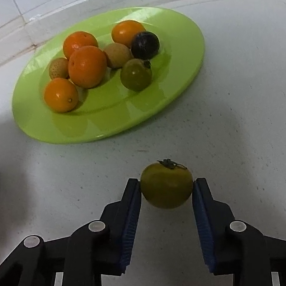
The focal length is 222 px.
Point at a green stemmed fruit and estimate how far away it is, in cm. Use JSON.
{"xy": [166, 183], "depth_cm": 11.1}
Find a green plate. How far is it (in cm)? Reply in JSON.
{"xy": [181, 72], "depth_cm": 18.5}
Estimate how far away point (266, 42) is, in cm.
22.4
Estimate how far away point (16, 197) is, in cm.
15.4
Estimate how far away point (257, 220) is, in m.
0.121
